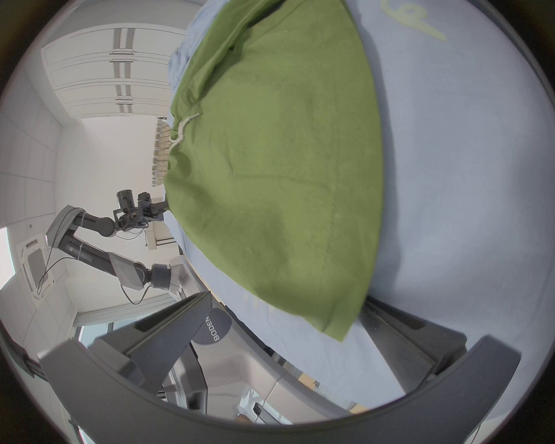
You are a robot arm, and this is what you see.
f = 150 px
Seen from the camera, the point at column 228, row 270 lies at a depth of 0.12 meters.
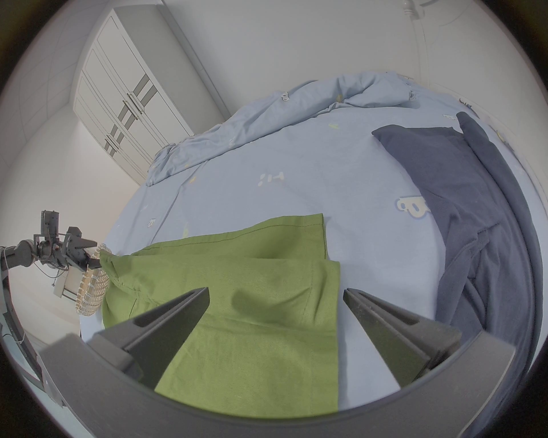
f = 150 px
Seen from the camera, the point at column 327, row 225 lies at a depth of 0.17 meters.
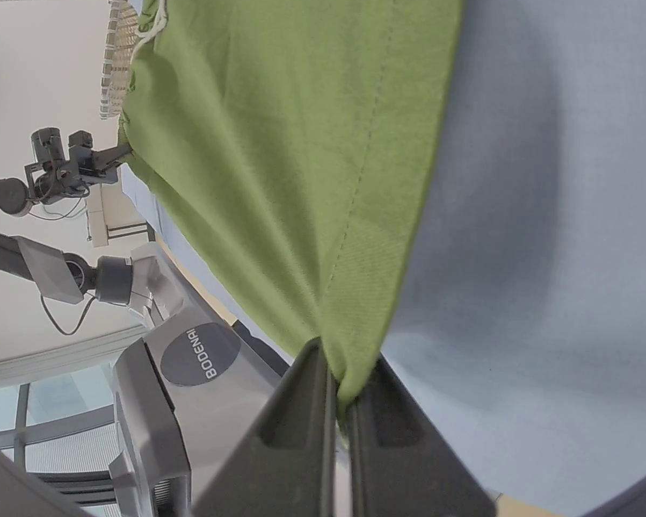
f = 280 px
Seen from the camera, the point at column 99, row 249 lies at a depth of 2.65 meters.
